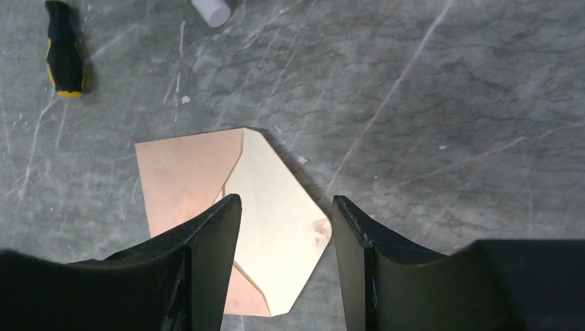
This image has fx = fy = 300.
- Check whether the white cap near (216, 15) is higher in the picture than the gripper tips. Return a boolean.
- True.
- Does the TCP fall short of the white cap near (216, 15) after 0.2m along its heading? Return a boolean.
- False
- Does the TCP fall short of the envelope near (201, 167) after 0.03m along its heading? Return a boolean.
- True
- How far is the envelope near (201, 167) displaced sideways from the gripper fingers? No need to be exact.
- 8cm left.
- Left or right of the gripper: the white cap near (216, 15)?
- Left.
